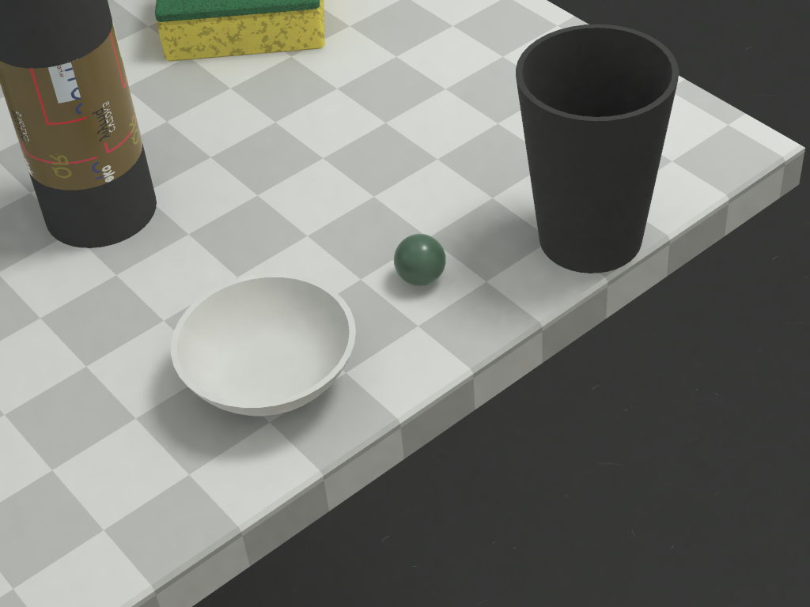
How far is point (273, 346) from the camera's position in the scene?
0.69 meters

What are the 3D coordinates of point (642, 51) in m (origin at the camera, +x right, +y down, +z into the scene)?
(0.112, -0.119, 0.685)

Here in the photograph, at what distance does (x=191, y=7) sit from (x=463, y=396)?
31.2 cm

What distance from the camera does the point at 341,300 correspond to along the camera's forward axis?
2.229 feet

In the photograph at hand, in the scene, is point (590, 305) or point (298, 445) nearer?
point (298, 445)

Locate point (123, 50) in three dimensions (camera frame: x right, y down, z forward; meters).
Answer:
(-0.171, -0.155, 0.883)

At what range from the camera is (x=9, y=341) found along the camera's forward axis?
2.338 ft

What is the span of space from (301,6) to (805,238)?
1085 millimetres

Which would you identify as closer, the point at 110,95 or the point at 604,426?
the point at 110,95

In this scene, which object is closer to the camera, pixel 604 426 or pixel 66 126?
pixel 66 126

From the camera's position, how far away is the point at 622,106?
710mm

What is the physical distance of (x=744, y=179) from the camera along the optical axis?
763 millimetres

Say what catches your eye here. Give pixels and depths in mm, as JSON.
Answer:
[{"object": "ball", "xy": [419, 259], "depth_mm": 703}]

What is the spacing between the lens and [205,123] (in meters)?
0.83

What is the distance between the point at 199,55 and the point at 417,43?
5.14 inches

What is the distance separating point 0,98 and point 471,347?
348 millimetres

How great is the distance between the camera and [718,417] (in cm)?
158.5

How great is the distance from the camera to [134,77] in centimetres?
86.2
